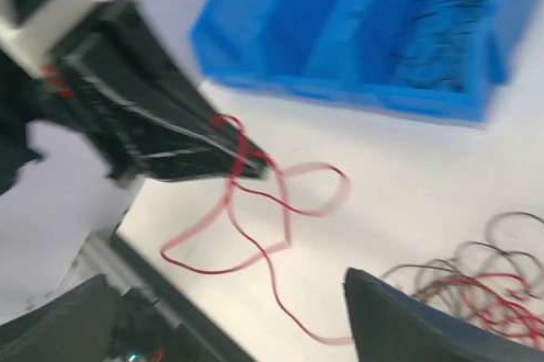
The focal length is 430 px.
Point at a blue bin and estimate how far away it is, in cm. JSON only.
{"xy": [418, 36], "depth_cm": 54.4}
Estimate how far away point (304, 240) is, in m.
0.56
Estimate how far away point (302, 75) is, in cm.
66.1
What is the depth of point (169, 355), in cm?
63.3
